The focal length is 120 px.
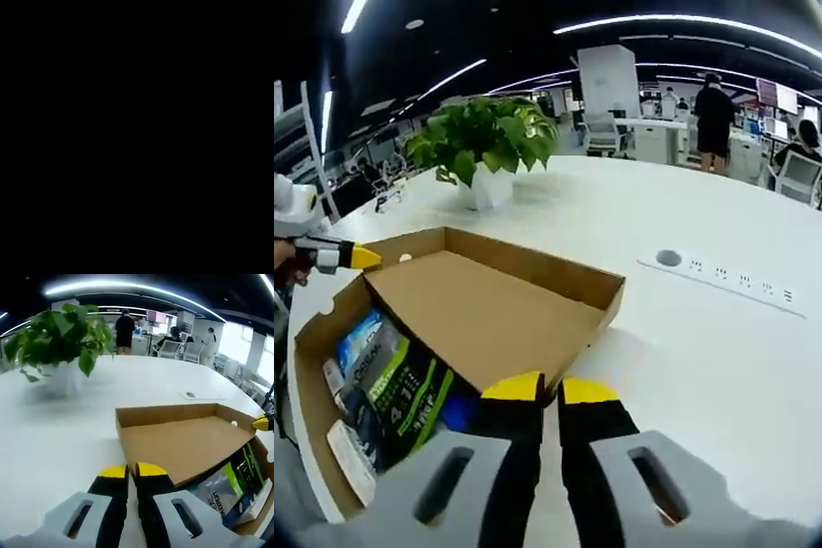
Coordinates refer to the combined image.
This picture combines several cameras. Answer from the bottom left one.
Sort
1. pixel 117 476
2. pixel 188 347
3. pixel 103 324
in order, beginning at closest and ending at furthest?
pixel 117 476
pixel 103 324
pixel 188 347

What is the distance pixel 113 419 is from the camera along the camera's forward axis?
305 millimetres

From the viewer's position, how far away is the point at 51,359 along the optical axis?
0.227 m

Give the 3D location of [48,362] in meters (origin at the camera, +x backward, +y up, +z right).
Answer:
(-0.231, 0.124, -0.225)

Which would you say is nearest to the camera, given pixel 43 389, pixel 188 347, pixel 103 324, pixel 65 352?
pixel 65 352

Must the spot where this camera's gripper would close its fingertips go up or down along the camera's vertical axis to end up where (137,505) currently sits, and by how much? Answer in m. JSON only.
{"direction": "down", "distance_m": 0.101}

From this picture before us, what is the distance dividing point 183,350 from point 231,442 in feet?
10.575

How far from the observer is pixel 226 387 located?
25.21 inches

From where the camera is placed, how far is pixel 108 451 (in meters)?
0.229

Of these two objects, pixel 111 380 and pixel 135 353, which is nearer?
pixel 111 380

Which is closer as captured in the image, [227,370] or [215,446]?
[215,446]

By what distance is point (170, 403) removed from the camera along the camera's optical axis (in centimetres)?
39.3

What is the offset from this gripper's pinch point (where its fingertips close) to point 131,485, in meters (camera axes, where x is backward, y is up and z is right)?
(-0.052, -0.076, -0.002)

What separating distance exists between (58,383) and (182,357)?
3.196m

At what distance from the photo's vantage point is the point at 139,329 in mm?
4086

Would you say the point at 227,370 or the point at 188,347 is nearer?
the point at 188,347

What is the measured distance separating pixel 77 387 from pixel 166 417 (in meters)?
0.309

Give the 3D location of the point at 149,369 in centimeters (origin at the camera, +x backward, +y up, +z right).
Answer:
(-64.1, 23.2, 7.2)

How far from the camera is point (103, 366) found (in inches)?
23.96

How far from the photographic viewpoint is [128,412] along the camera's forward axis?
0.226m

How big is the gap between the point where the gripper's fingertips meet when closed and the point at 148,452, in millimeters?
50

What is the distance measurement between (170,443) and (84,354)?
0.254 m

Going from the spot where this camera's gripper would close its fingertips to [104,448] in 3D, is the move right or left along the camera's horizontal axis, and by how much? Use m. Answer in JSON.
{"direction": "left", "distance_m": 0.060}

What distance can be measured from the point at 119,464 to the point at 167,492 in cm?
16.3

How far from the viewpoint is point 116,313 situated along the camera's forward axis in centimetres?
423.2

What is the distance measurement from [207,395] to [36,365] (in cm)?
65.6

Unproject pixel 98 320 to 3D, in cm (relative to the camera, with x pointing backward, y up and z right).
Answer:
(-30.4, 30.4, -12.6)
